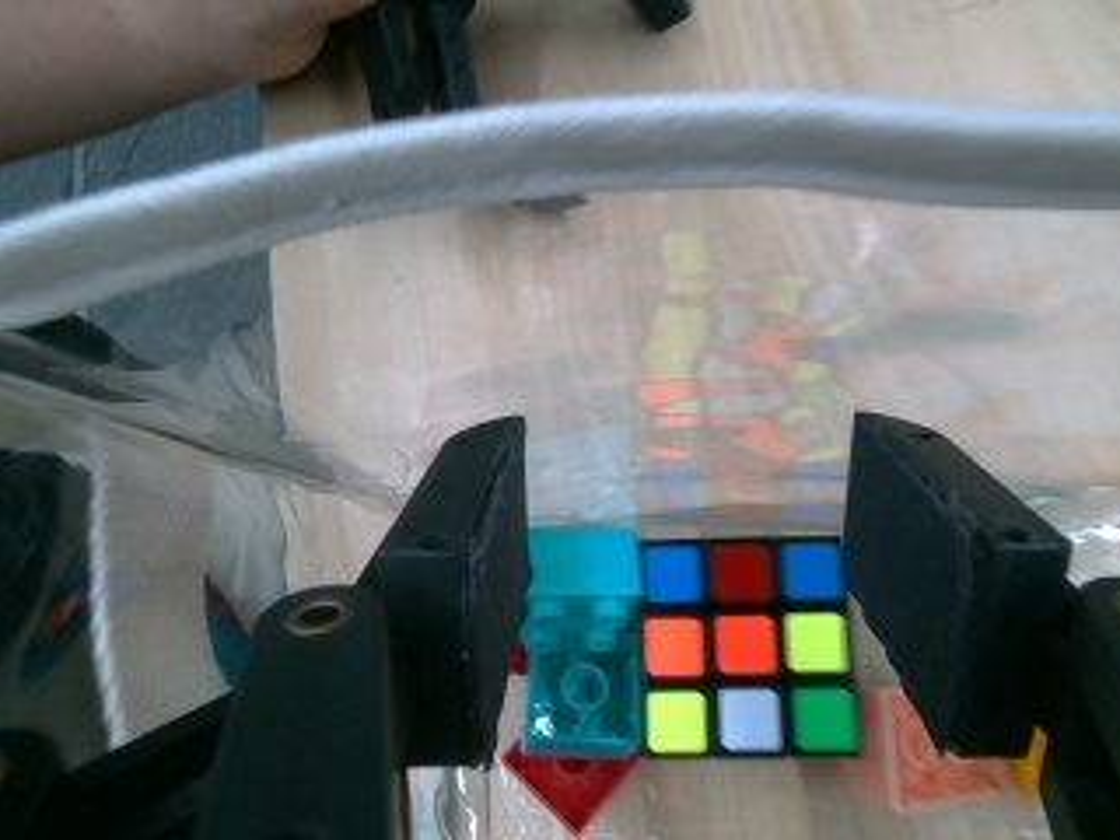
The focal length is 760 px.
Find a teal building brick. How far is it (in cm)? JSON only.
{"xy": [582, 659], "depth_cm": 21.0}
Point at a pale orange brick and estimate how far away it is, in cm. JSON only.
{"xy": [908, 771], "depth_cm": 21.0}
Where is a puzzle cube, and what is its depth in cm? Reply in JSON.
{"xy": [743, 645], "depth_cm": 19.5}
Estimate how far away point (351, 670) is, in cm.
6.0
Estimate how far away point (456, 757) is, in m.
0.075
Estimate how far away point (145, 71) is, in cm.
27.4
